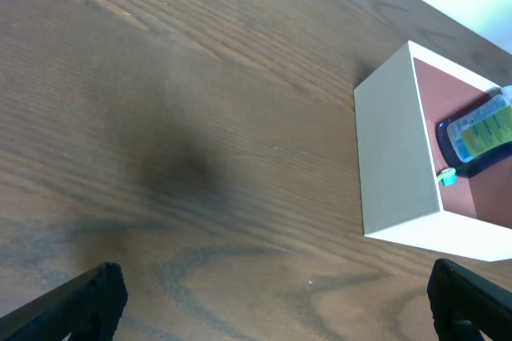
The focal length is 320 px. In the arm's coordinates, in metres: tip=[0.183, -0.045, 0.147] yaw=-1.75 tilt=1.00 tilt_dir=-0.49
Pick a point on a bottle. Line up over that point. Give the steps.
Bottle: at (505, 127)
Spot straight below the gripper: (166, 303)
Gap right in the picture ≈ 0.324 m
Gap up in the picture ≈ 0.186 m
Picture right, in the arm's axes = (cos(yaw), sin(yaw)) = (cos(-1.75), sin(-1.75)) = (-0.178, -0.984)
Picture up, in the arm's axes = (-sin(yaw), cos(yaw)) = (0.984, -0.178)
Move = gap right * picture right + gap up * picture up = 0.324 * (-0.178, -0.984) + 0.186 * (0.984, -0.178) = (0.125, -0.352) m
Goal = tip + move = (0.183, -0.045) + (0.125, -0.352) = (0.308, -0.397) m
Distance to move = sqrt(0.125^2 + (-0.352)^2) = 0.374 m
Lined up already (within 0.02 m)? 0.374 >= 0.02, so no
